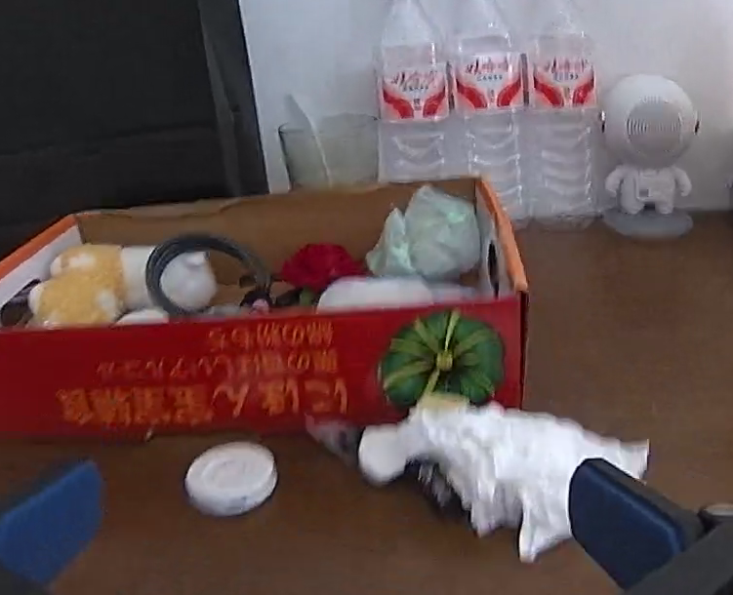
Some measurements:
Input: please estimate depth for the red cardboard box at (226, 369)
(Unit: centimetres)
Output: About 34.1 centimetres
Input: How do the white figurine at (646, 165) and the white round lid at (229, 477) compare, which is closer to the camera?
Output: The white round lid
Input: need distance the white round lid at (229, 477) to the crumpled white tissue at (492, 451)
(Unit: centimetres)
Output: About 12.0 centimetres
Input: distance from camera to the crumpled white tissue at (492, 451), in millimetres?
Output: About 277 millimetres
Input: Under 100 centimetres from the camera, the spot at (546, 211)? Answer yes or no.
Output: Yes
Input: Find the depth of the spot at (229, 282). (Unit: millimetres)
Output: About 556 millimetres
